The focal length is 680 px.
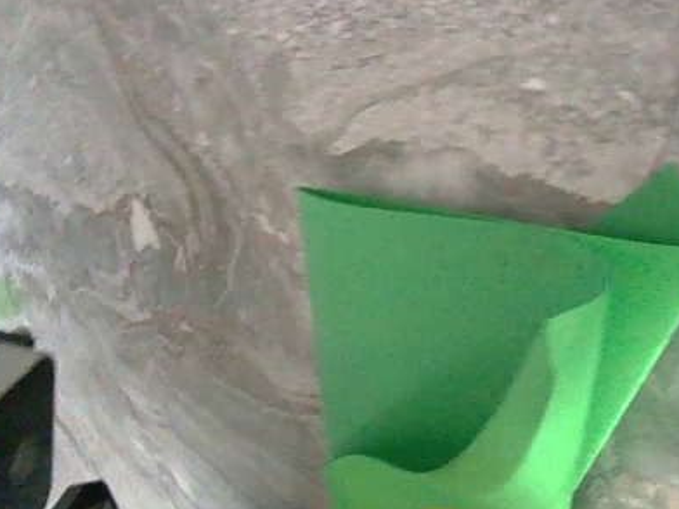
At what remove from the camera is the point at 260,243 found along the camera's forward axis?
172 mm

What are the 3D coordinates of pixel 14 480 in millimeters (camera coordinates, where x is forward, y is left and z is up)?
(137, 64, -45)

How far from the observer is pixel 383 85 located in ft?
0.414

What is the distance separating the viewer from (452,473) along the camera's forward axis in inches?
4.82

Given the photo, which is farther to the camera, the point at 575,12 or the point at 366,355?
the point at 366,355

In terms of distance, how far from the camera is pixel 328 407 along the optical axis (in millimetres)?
156

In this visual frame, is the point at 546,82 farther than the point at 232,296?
No

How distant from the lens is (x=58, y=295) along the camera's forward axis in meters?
0.330

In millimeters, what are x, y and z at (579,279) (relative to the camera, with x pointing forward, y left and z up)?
(96, -35, -4)

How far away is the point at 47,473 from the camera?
0.151 m

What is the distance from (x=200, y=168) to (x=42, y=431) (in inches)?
3.13

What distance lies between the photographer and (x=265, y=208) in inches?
6.58

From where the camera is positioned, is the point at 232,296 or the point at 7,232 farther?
the point at 7,232

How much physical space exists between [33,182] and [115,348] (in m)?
0.095

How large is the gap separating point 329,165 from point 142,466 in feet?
0.635

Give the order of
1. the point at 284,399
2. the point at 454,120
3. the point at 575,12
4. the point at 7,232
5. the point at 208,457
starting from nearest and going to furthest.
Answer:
the point at 575,12
the point at 454,120
the point at 284,399
the point at 208,457
the point at 7,232

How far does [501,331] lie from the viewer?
0.109m

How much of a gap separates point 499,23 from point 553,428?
64 millimetres

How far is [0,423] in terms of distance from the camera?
12.7 centimetres

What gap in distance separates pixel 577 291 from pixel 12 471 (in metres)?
0.113

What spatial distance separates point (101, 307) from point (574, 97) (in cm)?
23.2

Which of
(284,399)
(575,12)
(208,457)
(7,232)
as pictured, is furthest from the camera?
(7,232)

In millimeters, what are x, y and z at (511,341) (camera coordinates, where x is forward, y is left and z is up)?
(107, -28, -14)
